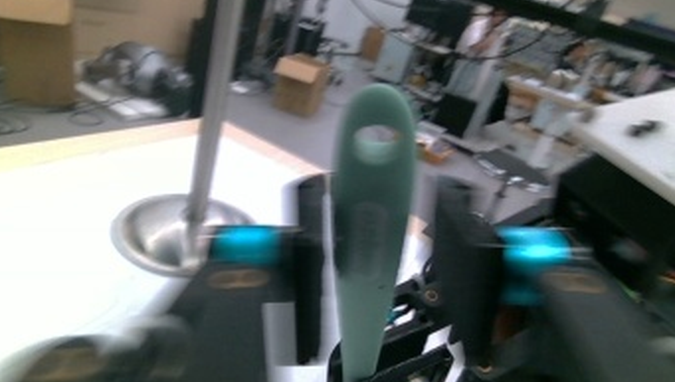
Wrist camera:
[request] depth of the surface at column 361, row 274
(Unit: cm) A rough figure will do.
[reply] around 9 cm
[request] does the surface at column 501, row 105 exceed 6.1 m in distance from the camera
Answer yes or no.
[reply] no
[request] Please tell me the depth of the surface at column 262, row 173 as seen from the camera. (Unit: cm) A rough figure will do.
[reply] around 62 cm
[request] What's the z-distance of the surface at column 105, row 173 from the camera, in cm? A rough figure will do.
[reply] around 49 cm
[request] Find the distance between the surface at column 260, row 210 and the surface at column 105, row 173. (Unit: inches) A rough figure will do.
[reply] around 7 in
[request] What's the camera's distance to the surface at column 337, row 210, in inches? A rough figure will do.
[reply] around 3 in
